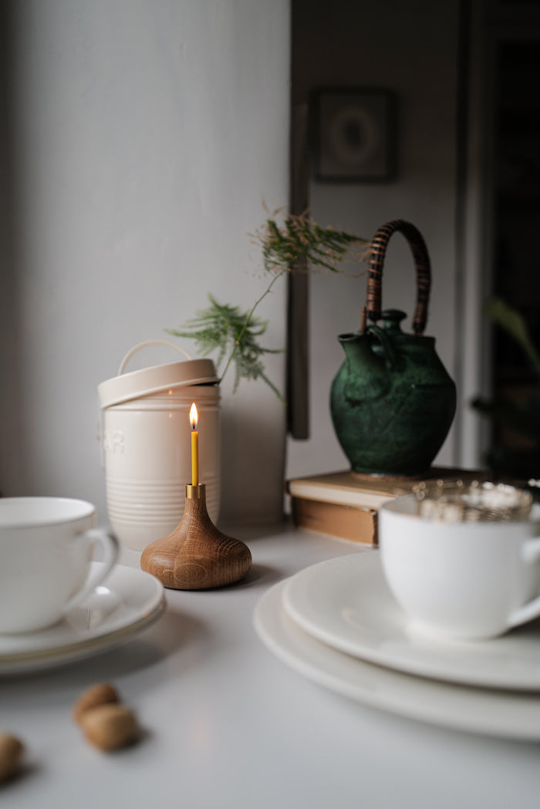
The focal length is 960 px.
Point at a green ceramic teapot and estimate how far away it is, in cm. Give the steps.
Location: (391, 377)
Endpoints: (389, 474), (396, 219)
Span in the image = √((396 − 389)² + (474 − 219)²) = 255 px
Physical span ≈ 26.3 cm
Depth = focal length × physical span ÷ span in the image = 960 × 26.3 ÷ 255 = 99.0 cm
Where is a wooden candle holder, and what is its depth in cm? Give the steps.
Location: (196, 551)
Endpoints: (145, 547), (250, 556)
Span in the image = √((250 − 145)² + (556 − 547)²) = 105 px
Physical span ≈ 9.0 cm
Depth = focal length × physical span ÷ span in the image = 960 × 9.0 ÷ 105 = 82.3 cm
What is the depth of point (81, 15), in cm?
104.6
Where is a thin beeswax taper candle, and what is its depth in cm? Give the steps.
Location: (194, 445)
Endpoints: (194, 402), (194, 485)
Span in the image = 485 − 402 = 83 px
Physical span ≈ 7.2 cm
Depth = focal length × physical span ÷ span in the image = 960 × 7.2 ÷ 83 = 83.3 cm
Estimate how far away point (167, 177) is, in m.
1.071
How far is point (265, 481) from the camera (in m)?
1.125
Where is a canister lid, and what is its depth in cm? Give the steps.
Location: (156, 380)
Endpoints: (99, 393), (214, 367)
Span in the image = √((214 − 99)² + (393 − 367)²) = 118 px
Physical span ≈ 11.3 cm
Depth = focal length × physical span ÷ span in the image = 960 × 11.3 ÷ 118 = 91.9 cm
